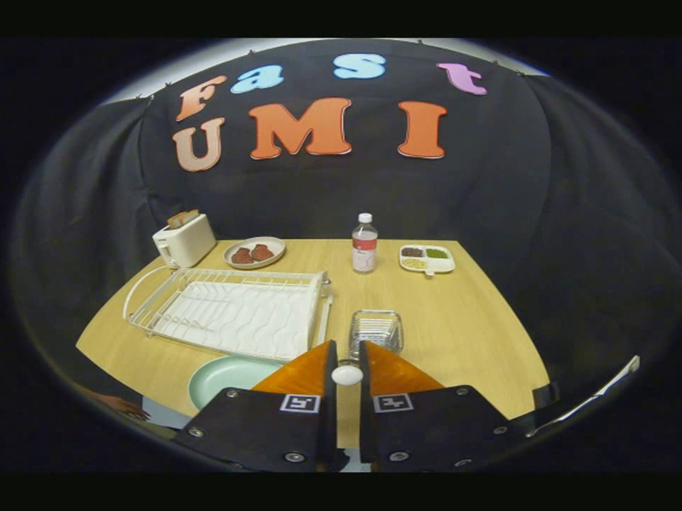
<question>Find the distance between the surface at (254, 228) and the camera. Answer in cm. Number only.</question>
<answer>84.2</answer>
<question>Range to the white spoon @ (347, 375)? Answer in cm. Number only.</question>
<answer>9.6</answer>
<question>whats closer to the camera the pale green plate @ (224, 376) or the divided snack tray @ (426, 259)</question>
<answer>pale green plate</answer>
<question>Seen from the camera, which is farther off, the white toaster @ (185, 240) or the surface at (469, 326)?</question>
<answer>white toaster @ (185, 240)</answer>
